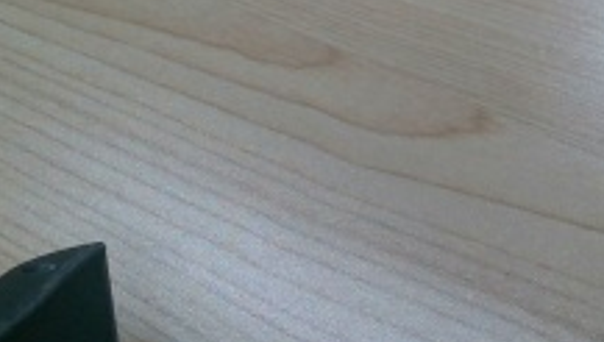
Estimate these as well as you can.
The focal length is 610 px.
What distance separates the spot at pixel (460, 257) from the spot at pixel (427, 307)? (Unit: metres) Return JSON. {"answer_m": 0.011}
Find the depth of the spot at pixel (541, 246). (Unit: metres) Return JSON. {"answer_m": 0.104}
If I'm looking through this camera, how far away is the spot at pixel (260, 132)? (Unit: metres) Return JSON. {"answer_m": 0.122}
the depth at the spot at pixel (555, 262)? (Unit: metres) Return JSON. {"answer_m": 0.102}
